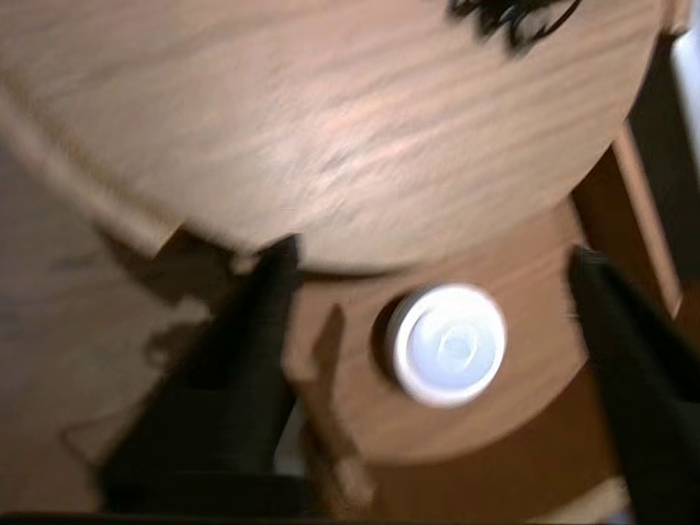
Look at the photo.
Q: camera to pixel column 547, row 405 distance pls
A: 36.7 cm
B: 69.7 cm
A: A
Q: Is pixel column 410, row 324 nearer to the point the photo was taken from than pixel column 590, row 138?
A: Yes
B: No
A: B
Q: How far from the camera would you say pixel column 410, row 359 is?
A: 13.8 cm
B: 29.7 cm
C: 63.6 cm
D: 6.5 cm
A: B
